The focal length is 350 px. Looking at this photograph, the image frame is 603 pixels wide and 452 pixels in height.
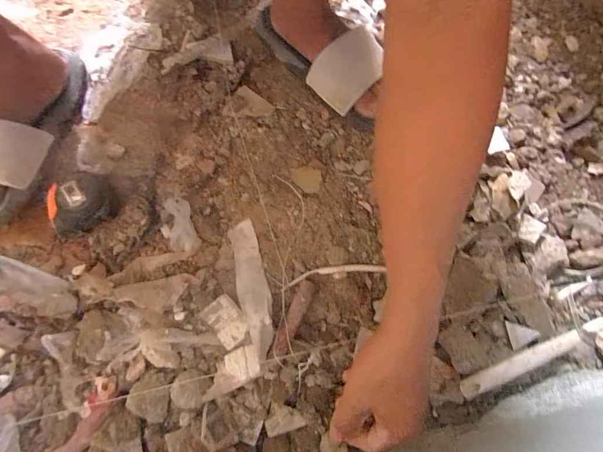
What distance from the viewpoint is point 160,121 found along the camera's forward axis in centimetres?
48.9

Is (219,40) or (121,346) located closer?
(121,346)

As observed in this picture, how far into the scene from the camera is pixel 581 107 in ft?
1.411

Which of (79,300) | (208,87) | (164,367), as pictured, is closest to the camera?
(164,367)

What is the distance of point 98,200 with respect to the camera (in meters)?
0.436

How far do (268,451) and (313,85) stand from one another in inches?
17.75

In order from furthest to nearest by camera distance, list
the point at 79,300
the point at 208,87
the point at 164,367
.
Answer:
the point at 208,87
the point at 79,300
the point at 164,367

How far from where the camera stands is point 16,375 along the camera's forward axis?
0.434 meters

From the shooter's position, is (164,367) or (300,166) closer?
(164,367)

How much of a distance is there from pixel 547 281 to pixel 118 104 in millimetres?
607

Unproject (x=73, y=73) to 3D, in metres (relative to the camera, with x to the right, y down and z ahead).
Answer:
(-0.317, -0.213, 0.505)

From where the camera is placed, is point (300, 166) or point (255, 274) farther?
point (300, 166)

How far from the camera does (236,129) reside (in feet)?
1.562

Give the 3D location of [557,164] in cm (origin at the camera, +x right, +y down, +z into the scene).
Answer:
(33.2, -8.0, 42.6)

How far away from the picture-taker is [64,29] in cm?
55.5

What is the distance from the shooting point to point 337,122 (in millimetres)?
469

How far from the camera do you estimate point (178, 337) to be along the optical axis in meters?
0.397

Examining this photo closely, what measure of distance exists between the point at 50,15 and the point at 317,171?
19.33 inches

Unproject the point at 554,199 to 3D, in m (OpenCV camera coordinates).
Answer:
(0.326, -0.034, 0.424)

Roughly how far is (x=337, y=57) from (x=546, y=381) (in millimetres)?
464

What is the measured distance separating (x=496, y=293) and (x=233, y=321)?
0.313 meters

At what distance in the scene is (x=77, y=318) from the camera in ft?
1.416

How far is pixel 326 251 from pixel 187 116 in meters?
0.277
